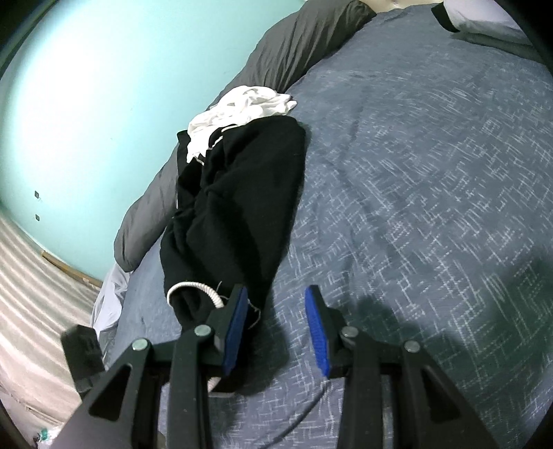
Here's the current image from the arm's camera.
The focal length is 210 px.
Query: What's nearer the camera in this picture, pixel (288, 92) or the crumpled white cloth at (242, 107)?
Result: It looks like the crumpled white cloth at (242, 107) is nearer.
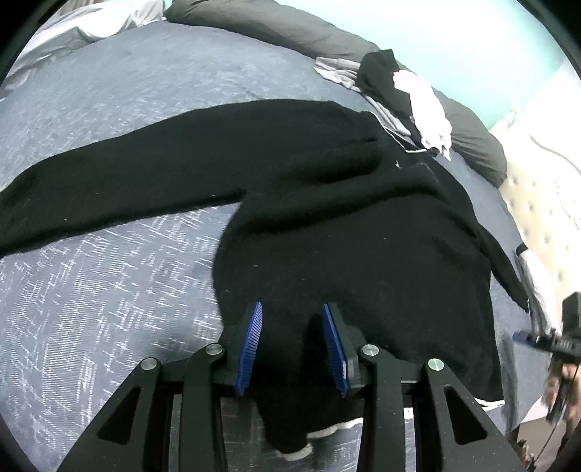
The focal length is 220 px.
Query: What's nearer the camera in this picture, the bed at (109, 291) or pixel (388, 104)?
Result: It looks like the bed at (109, 291) is nearer.
